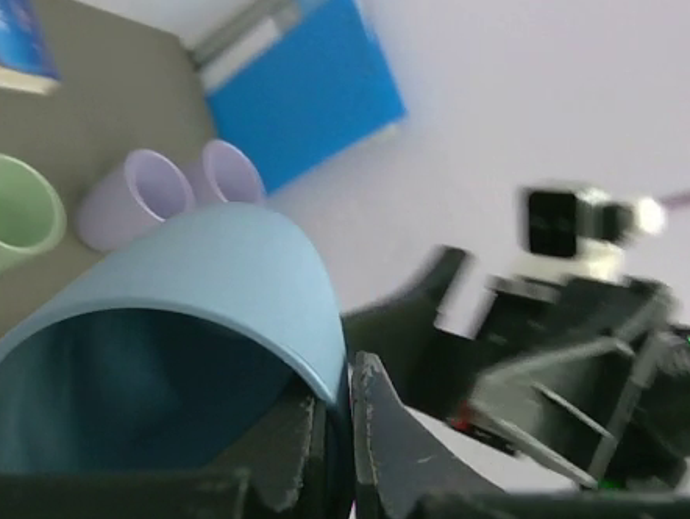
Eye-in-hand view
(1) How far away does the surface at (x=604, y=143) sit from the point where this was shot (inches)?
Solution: 28.7
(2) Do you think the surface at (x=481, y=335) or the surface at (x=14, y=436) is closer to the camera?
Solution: surface at (x=14, y=436)
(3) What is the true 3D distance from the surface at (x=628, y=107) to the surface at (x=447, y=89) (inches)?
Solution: 8.7
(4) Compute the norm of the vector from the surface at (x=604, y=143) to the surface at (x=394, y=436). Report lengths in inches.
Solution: 28.5
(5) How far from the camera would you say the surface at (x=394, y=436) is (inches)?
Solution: 3.6
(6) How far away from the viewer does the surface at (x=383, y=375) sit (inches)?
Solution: 4.9
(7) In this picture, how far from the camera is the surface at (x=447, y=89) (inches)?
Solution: 31.9
